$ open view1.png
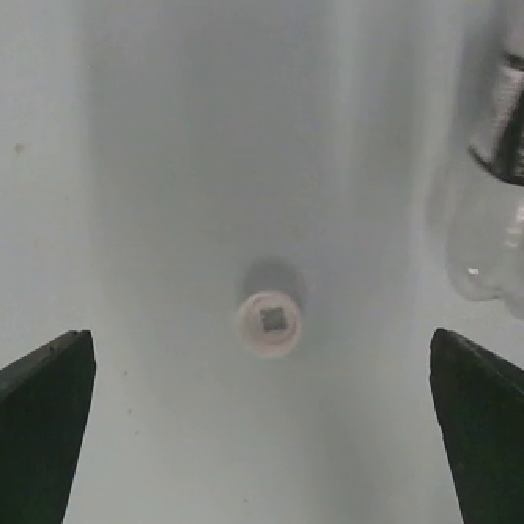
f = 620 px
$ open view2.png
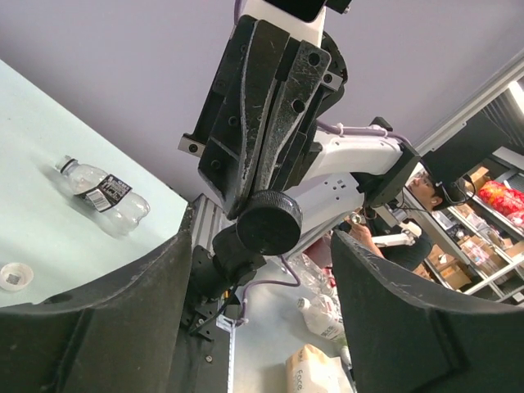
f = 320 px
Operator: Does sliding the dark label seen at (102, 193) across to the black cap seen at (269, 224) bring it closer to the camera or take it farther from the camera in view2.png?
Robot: closer
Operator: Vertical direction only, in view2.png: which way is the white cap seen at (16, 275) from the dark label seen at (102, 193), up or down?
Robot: down
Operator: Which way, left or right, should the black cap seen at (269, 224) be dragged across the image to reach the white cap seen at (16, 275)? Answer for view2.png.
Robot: left
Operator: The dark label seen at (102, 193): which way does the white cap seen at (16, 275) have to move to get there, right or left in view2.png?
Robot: right
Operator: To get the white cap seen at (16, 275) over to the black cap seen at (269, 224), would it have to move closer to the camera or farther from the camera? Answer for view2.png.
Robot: closer
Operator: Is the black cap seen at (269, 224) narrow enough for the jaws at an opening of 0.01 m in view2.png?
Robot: no
